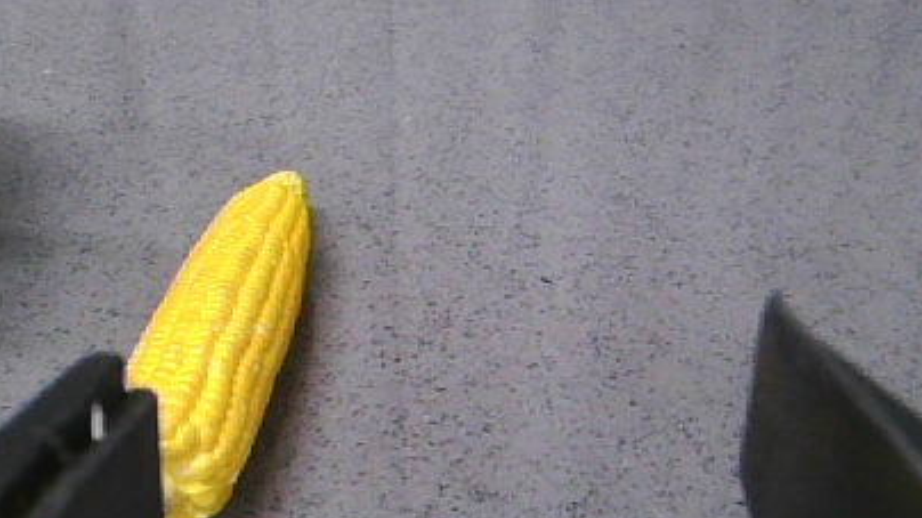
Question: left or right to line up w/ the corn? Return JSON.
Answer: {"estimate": "left"}

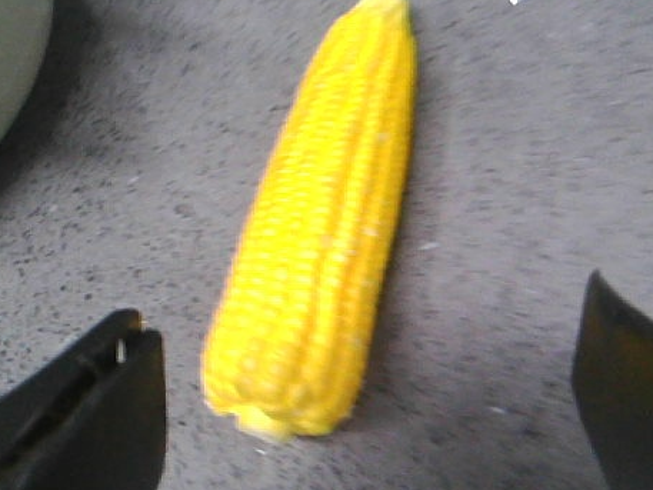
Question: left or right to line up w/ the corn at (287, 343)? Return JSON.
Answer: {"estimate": "left"}

